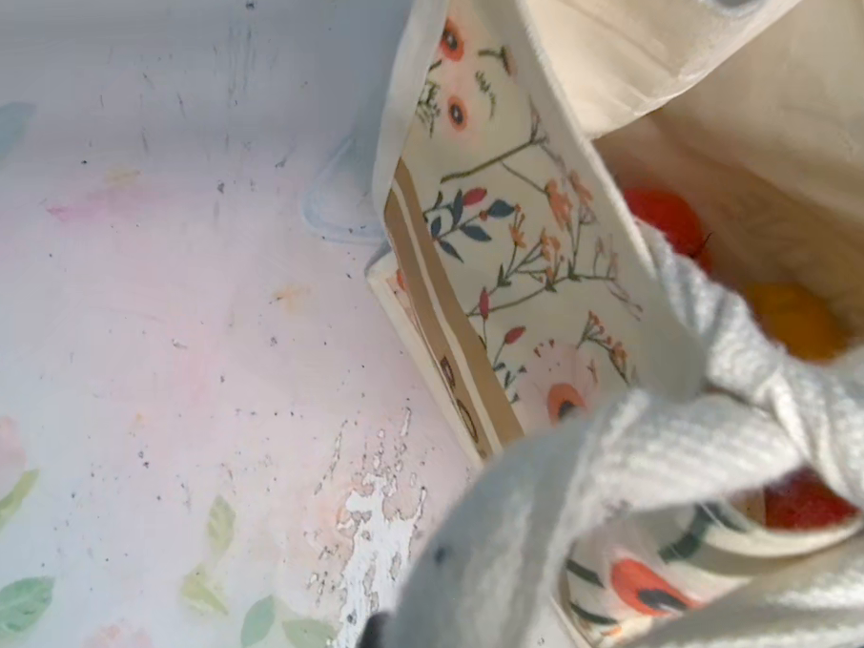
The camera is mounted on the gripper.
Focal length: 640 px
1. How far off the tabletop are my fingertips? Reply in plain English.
The tips are 12.0 inches up.
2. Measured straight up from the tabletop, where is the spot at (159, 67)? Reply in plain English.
It's 0.0 inches up.
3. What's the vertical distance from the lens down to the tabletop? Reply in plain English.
It's 16.1 inches up.
